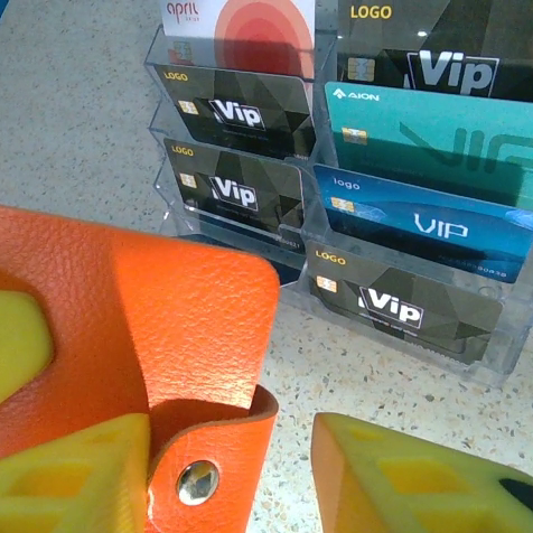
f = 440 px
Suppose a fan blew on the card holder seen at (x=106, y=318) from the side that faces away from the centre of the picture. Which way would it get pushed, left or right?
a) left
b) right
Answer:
b
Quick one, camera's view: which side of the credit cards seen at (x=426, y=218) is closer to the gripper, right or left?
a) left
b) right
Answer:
a
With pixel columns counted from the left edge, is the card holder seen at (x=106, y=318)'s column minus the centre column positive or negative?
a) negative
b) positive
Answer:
a
